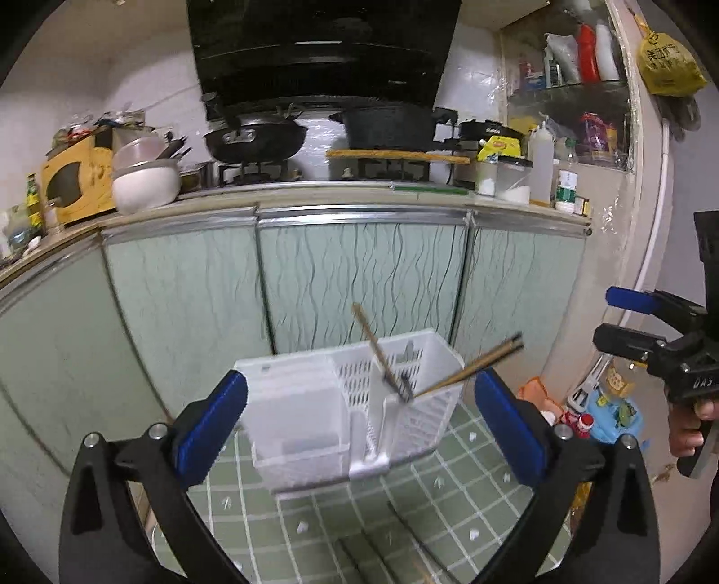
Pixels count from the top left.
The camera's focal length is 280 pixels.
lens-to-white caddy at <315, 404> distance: 9.8 inches
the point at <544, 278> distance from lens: 25.1 inches
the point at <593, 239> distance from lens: 22.9 inches
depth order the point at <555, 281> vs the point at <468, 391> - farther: the point at <468, 391>
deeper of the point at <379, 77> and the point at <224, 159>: the point at <379, 77>
